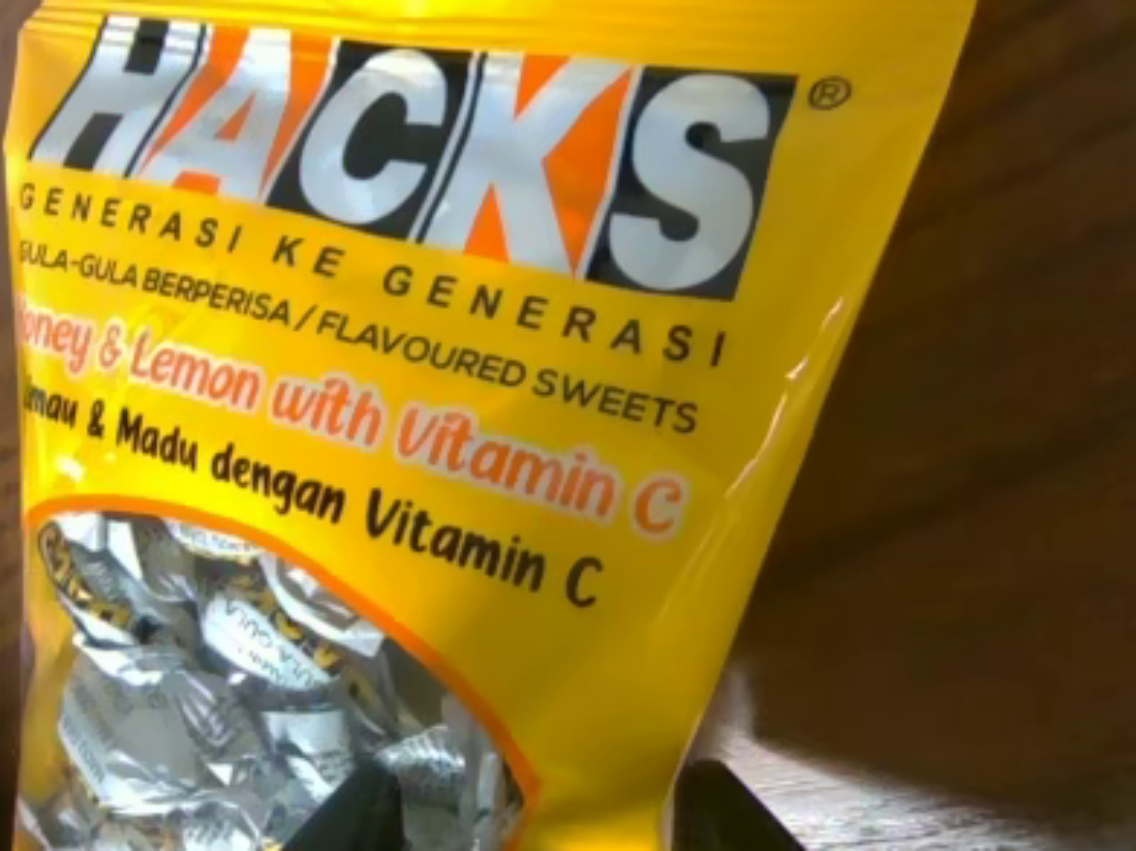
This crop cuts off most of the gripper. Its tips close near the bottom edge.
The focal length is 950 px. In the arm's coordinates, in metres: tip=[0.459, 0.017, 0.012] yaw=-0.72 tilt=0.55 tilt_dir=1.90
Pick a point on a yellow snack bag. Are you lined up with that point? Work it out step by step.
Yellow snack bag: at (454, 219)
Where the gripper would land: (524, 835)
Offset right in the image ≈ -0.007 m
Offset up in the image ≈ 0.060 m
Image right, in the arm's axes = (cos(yaw), sin(yaw)) = (cos(-0.72), sin(-0.72)) = (0.752, -0.659)
Image up, in the arm's axes = (-sin(yaw), cos(yaw)) = (0.659, 0.752)
Move = offset right × image right + offset up × image up = -0.007 × (0.752, -0.659) + 0.060 × (0.659, 0.752) = (0.034, 0.050) m
Target = tip + move = (0.459, 0.017) + (0.034, 0.050) = (0.493, 0.067) m
Distance to move = √(0.034² + 0.050²) = 0.060 m
Lined up (within 0.02 m)? 0.060 ≥ 0.02, so no
